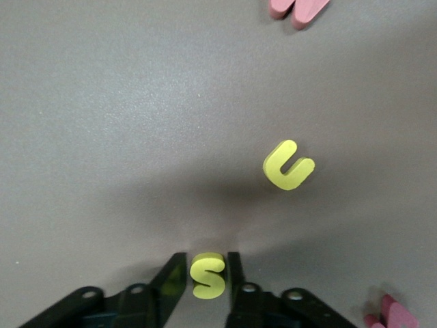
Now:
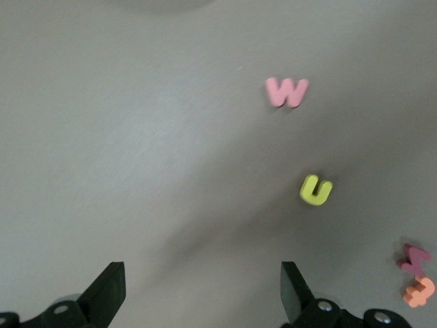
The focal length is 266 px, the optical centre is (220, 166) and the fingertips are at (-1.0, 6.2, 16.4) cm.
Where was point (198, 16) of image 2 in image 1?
out of view
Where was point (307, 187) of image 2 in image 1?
[277, 154]
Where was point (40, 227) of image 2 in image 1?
out of view
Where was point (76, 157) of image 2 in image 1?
out of view
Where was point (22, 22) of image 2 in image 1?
out of view
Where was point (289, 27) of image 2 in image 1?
out of view
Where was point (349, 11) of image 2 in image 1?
out of view
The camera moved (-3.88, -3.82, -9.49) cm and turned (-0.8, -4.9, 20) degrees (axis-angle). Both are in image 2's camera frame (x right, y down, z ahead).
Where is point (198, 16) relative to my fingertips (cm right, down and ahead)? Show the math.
In image 1: out of view, so can't triangulate
Estimated depth ~ 22.6 cm
Right of the camera ~ -1.9 cm
Down from the camera ~ -13.0 cm
From the fingertips = (right, down, depth) - fingertips = (-1.9, -13.0, 22.6) - (-1.0, 6.2, 16.4) = (-0.9, -19.2, 6.2) cm
Would closing now pinch that exact spot? no
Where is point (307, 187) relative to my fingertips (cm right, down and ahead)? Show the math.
In image 1: (277, 154)
Lens distortion: small
Corrected for the turn = (277, 154) rotated by (0.8, 4.9, -20) degrees = (292, 127)
Disparity in y = 127 - 187 = -60 px
Pixels from centre = 127 - 166 = -39 px
Depth = (focal length * move down - pixels from centre * move ahead) / disparity = (266 * (-3.82) - (-39) * (-9.49)) / (-60) = (-1016.12 - 370.11) / (-60) = -1386.23 / (-60) = 23.1 cm
Right of the camera = (x - centre x) * depth / focal length = (307 - 220) * 23.1 / 266 = 7.6 cm
Down from the camera = (y - centre y) * depth / focal length = (187 - 166) * 23.1 / 266 = 1.8 cm
From the fingertips = (right, down, depth) - fingertips = (7.6, 1.8, 23.1) - (-1.0, 6.2, 16.4) = (8.6, -4.4, 6.7) cm
Would closing now pinch that exact spot? no
